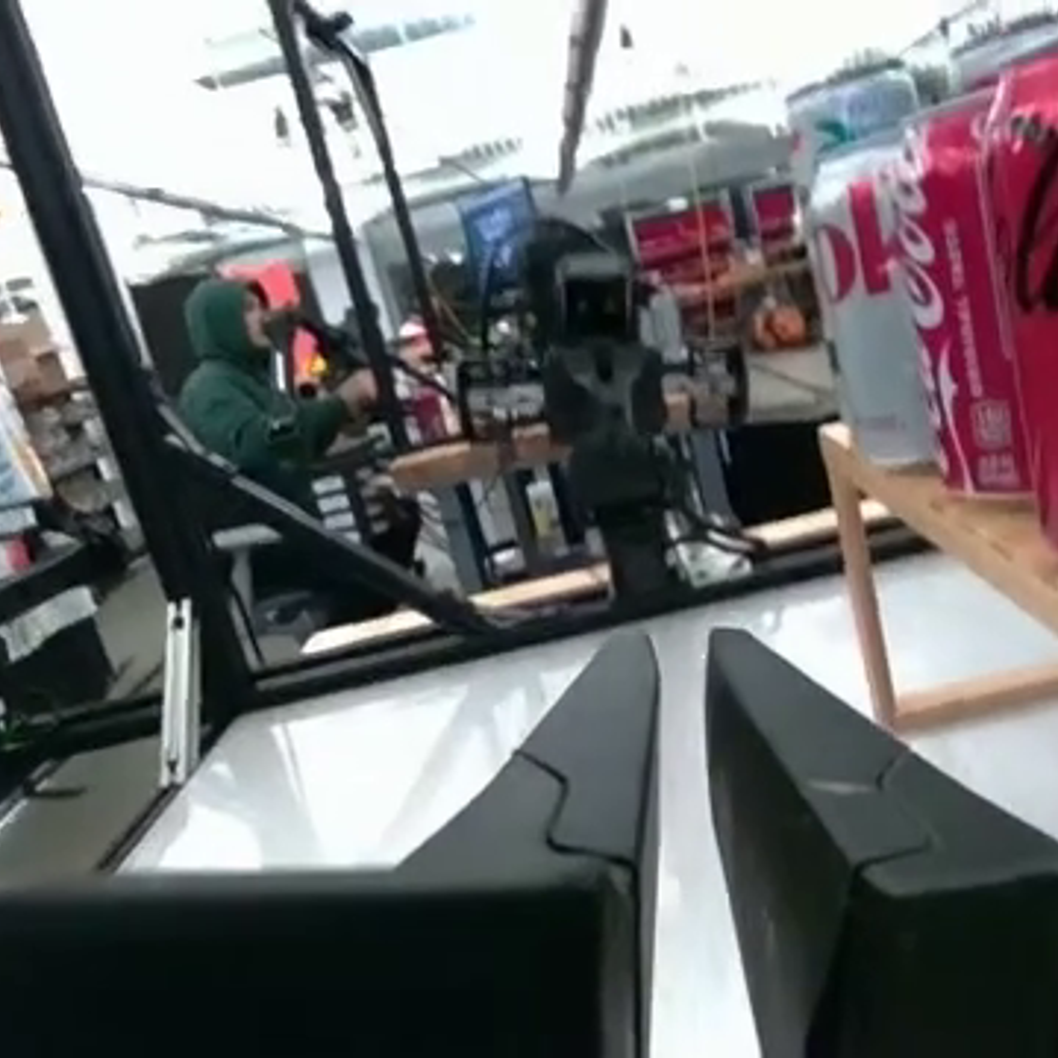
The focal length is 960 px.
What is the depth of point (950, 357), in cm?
29.4
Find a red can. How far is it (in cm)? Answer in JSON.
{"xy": [971, 377], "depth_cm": 29.0}
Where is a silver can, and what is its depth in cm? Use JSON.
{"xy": [859, 104], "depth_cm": 40.4}
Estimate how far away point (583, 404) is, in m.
0.592
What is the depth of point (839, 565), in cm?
78.0
